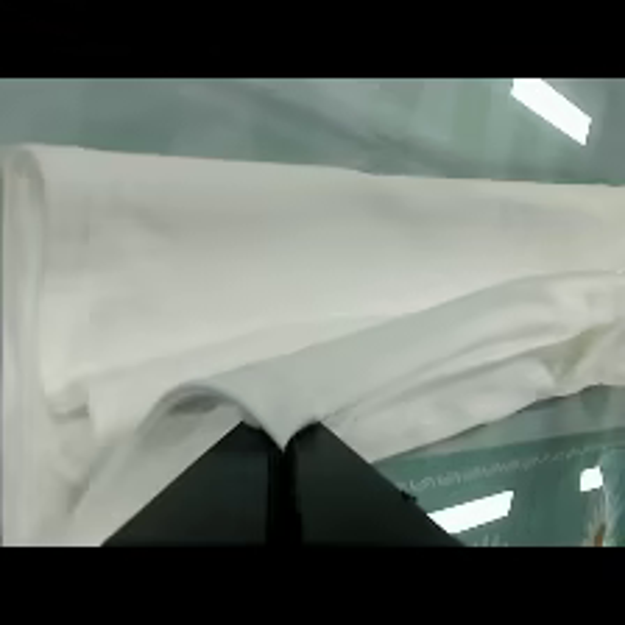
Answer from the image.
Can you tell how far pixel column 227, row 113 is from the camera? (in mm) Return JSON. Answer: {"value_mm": 274}
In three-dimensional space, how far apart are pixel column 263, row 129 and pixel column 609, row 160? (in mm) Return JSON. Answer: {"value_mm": 428}
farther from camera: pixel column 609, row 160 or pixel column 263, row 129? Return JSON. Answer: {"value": "pixel column 609, row 160"}
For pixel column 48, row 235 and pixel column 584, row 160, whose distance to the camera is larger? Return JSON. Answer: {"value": "pixel column 584, row 160"}
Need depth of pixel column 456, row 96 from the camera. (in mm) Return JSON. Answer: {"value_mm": 396}
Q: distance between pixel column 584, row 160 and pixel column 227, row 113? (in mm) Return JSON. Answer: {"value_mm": 390}
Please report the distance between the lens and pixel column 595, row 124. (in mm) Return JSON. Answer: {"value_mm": 557}
